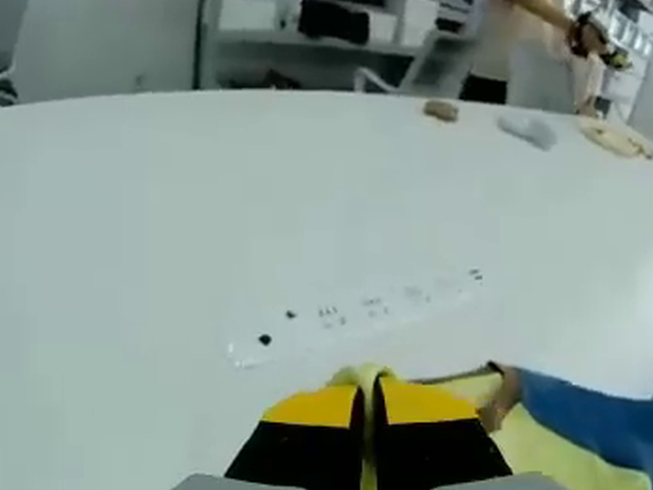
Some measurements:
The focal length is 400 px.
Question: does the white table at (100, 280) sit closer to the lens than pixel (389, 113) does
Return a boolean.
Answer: true

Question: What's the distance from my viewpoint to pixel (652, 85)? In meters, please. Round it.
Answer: ~3.33 meters

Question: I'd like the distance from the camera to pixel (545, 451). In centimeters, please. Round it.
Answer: ~22 centimeters

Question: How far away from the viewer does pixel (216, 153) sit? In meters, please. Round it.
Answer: ~0.52 meters

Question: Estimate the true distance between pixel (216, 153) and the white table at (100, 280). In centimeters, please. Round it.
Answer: ~27 centimeters

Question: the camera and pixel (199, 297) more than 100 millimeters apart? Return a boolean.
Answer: true

